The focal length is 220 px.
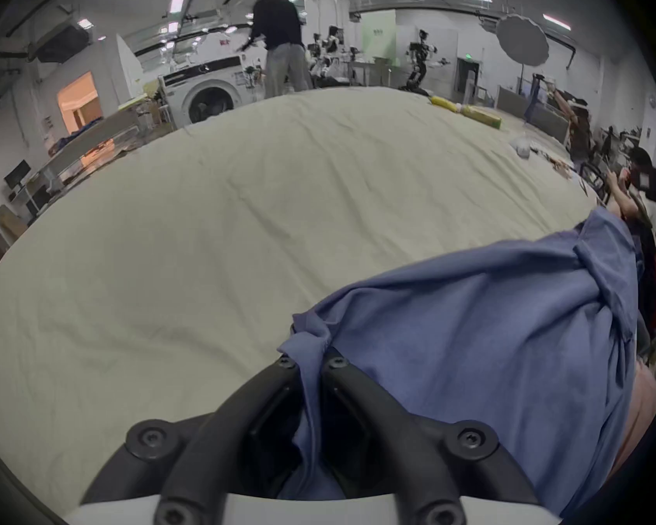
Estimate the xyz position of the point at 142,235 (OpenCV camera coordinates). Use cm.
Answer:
(-19.9, -2.7, 18.0)

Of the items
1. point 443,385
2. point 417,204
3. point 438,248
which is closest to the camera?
point 443,385

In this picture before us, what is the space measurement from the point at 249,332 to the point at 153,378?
0.249ft

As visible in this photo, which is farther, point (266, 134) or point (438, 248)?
point (266, 134)

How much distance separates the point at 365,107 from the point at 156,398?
0.660m

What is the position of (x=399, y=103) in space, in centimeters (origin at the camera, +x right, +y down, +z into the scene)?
(23.4, -49.4, 55.2)

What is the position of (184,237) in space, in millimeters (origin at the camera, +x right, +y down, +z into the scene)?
(-135, -23, 178)

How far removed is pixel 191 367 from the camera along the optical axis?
109mm

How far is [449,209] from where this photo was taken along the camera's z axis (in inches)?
8.15

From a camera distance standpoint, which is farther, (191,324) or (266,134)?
(266,134)

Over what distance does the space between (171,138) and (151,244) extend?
0.469m

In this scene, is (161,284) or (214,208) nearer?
(161,284)

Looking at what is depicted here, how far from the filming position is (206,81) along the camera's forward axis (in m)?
1.017

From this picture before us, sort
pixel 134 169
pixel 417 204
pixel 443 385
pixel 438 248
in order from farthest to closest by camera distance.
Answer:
1. pixel 134 169
2. pixel 417 204
3. pixel 438 248
4. pixel 443 385

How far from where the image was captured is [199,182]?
0.795 ft

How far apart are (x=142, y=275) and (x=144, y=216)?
4.09 inches

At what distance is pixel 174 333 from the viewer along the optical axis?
0.396ft

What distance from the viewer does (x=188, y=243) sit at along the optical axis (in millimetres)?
173

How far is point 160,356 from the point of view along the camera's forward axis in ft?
0.359

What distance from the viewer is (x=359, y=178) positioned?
0.237m

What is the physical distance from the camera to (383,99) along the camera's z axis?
58.2 cm

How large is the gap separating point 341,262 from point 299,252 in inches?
1.31

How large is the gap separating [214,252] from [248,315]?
68 millimetres
